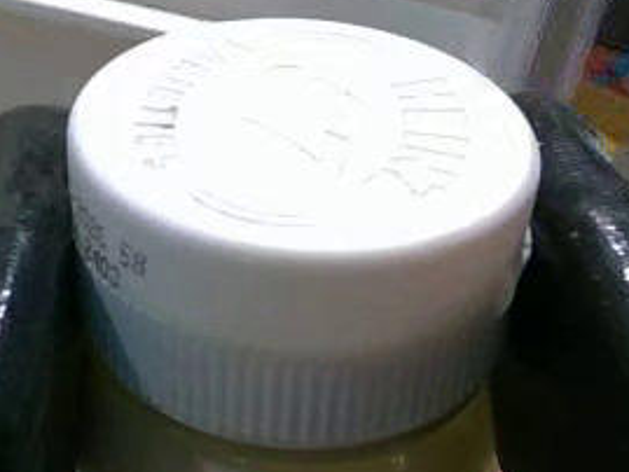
What's the camera's distance to the jar near column 286, row 328?
Answer: Estimated at 6.5 cm.
In terms of distance to the camera, which is greater: the spot at column 517, row 26 or the spot at column 40, row 398?
Answer: The farther one is the spot at column 517, row 26.
Which one is closer up, the spot at column 188, row 148 or the spot at column 496, row 45?
Answer: The spot at column 188, row 148 is the nearer one.
